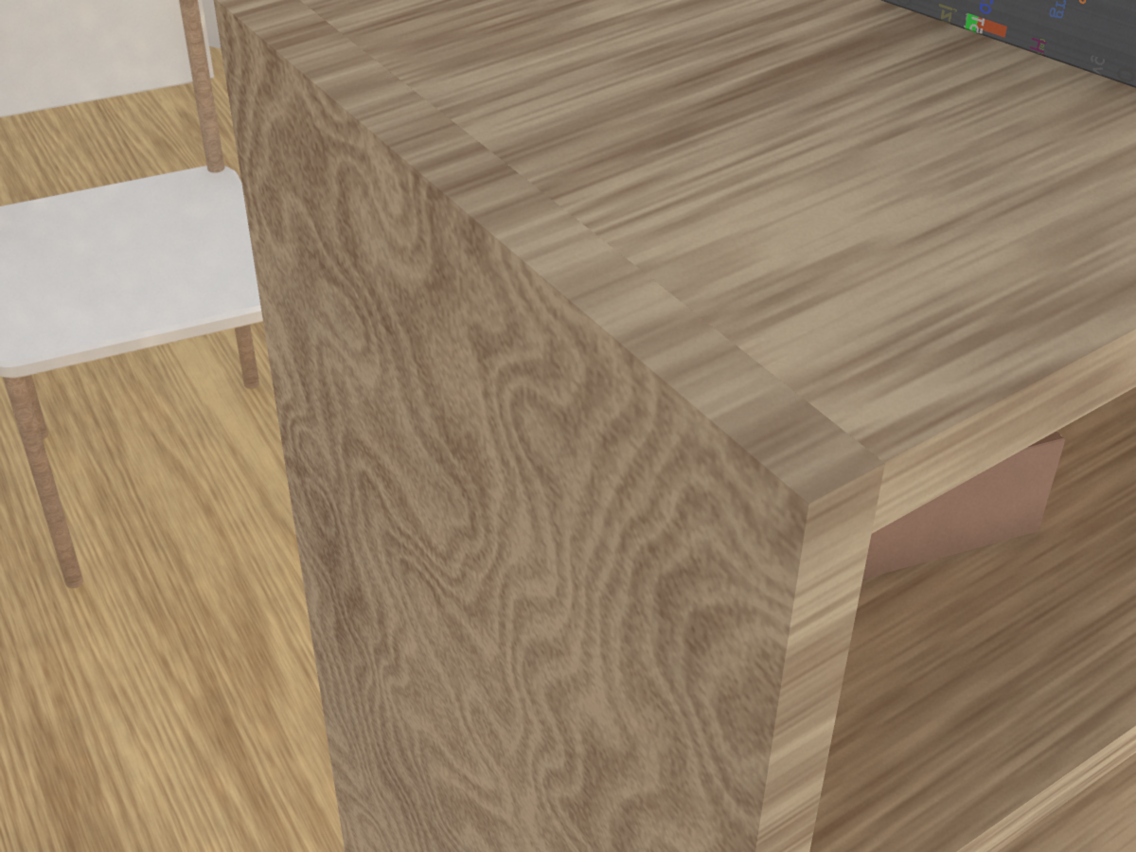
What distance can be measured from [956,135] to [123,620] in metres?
2.270

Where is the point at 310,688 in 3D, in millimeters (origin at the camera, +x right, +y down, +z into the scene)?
(-385, 392, 2300)

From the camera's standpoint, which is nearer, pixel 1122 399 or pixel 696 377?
pixel 696 377

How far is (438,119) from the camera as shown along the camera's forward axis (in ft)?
0.964

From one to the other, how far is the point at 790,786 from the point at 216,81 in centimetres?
363.6

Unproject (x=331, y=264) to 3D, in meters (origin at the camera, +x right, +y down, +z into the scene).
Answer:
(-0.051, -0.035, 0.334)

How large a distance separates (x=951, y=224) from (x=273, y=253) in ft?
0.545

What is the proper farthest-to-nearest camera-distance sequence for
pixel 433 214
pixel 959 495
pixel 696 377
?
pixel 959 495, pixel 433 214, pixel 696 377

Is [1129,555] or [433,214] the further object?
[1129,555]

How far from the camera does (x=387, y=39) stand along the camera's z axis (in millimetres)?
319

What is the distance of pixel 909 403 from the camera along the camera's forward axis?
0.233 m

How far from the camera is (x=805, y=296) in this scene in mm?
253

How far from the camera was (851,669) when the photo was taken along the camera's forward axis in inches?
14.81

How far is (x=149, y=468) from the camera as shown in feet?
8.729

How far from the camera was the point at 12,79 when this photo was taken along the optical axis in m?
2.305

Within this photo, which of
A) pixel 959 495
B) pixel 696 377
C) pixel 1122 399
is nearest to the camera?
pixel 696 377

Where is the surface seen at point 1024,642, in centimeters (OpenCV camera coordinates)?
(11.4, 5.4, 38.3)

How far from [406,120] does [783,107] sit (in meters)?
0.073

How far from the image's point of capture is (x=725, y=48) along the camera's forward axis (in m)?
0.317

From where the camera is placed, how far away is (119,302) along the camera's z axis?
7.390 ft

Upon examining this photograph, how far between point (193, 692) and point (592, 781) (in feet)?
6.802

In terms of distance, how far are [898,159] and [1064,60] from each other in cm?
5.4

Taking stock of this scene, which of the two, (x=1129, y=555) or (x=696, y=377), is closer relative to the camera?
(x=696, y=377)
